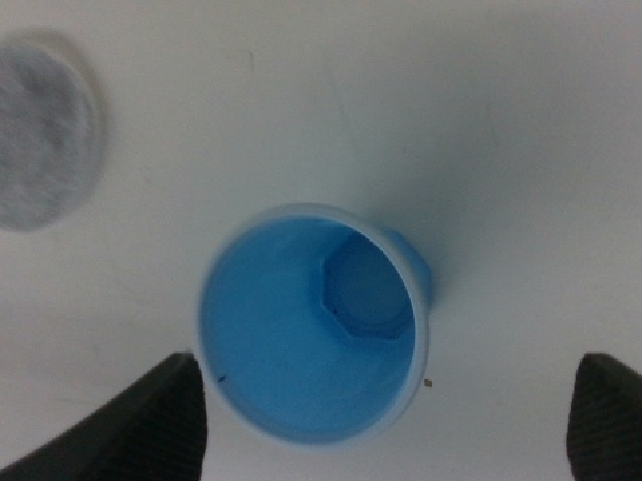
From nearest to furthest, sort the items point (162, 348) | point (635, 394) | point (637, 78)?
point (635, 394), point (637, 78), point (162, 348)

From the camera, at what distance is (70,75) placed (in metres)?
0.29

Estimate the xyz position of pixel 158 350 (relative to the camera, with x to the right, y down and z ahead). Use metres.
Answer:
(-0.074, 0.051, 0.281)

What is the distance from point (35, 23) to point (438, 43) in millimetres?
197

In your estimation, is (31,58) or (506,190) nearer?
(506,190)

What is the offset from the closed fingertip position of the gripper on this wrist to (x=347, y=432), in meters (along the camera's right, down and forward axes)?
(-0.004, 0.025, 0.064)

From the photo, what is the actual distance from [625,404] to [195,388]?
0.07m

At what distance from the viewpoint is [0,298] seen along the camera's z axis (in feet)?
1.02

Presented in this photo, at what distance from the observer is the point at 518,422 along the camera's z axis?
232mm

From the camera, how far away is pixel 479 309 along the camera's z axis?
0.764 ft

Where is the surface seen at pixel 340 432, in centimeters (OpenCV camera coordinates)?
(0.6, 5.8, 18.3)

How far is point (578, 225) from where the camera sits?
0.22 m

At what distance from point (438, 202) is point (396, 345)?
0.195ft

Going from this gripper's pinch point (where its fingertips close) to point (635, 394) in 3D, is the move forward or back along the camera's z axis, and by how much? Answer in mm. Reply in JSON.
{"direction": "back", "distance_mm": 23}

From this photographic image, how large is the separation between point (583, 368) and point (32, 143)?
275 millimetres

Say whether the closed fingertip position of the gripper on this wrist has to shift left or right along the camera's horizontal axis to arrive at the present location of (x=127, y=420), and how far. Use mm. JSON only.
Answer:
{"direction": "left", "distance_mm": 40}

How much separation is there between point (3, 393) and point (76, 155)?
0.13m

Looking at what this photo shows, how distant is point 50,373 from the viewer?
302mm

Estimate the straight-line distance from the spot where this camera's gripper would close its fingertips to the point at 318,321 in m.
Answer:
0.12

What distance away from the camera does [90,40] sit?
290 millimetres

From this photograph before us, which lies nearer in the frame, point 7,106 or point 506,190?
point 506,190

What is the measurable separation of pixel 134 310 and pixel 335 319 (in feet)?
0.32

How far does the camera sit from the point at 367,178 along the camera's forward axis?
0.811 feet

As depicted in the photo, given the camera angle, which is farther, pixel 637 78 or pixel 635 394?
pixel 637 78

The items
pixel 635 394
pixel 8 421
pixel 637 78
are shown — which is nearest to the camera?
pixel 635 394

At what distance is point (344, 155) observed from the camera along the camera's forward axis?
9.84 inches

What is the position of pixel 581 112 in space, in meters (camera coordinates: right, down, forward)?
(0.096, -0.047, 0.221)
